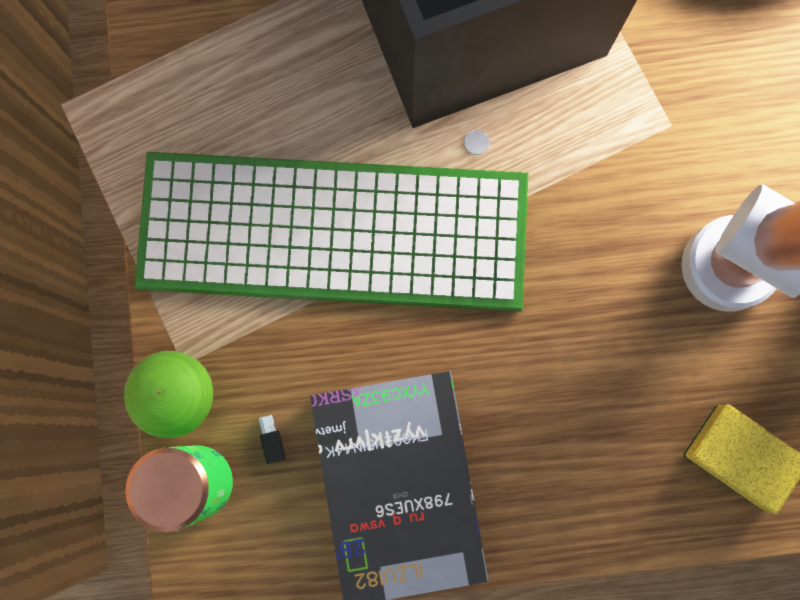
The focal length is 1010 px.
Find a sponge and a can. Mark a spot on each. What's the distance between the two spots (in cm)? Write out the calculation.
Sponge: at (746, 458), depth ≈ 88.5 cm
Can: at (178, 487), depth ≈ 79.7 cm
Gap across the image ≈ 47.9 cm
Depth gap = 88.5 - 79.7 = 8.8 cm
Straight-line distance = √(gap across the image² + depth gap²) = √(47.9² + 8.8²) = 48.7 cm
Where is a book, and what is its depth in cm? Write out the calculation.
Position in the image: (398, 488)
Edges: (327, 501), (469, 476)
Size in the image = √((469 - 327)² + (501 - 476)²) = 144 px
True size ≈ 12.6 cm
Depth = focal length · true size / size in the image = 1010 · 12.6 / 144 = 88.4 cm
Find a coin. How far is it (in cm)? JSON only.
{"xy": [476, 142], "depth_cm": 95.6}
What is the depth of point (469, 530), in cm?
87.8
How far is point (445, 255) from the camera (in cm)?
93.0
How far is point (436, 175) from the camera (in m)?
0.940
